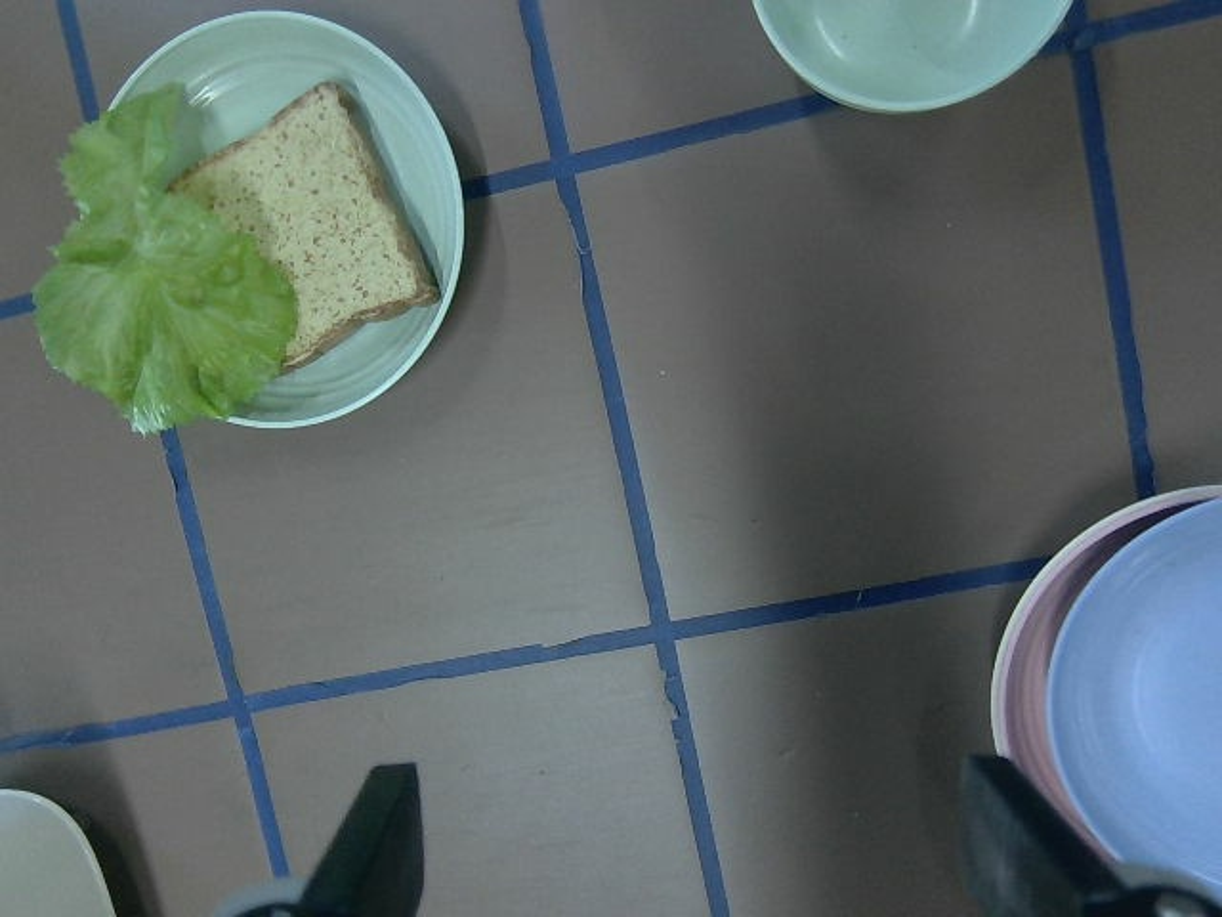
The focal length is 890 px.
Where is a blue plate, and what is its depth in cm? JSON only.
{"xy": [1135, 679], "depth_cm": 42.7}
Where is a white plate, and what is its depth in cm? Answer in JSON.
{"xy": [243, 65], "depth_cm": 44.6}
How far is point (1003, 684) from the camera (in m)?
0.415
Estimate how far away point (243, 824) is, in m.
0.505
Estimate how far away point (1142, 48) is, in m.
0.401
